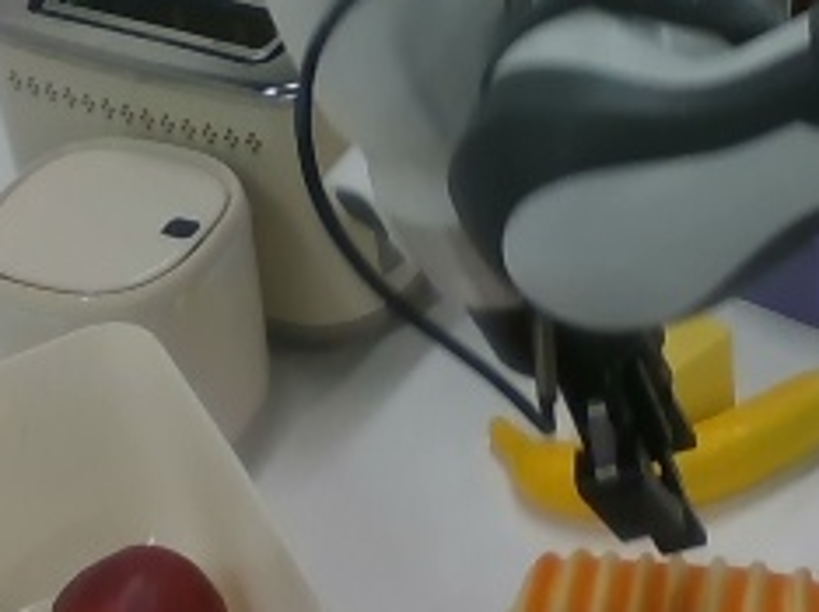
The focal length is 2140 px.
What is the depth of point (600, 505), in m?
0.829
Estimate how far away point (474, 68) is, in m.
0.728
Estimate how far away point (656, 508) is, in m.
0.836
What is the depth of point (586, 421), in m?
0.840
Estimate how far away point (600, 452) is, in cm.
83.1
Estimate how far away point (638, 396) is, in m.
0.858
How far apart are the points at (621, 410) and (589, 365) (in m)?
0.027
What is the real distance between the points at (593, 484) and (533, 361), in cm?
5.2
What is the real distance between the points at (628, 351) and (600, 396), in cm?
2.2
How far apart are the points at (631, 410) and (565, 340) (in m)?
0.053
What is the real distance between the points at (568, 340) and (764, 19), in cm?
18.7
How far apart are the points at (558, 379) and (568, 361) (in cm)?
1.2
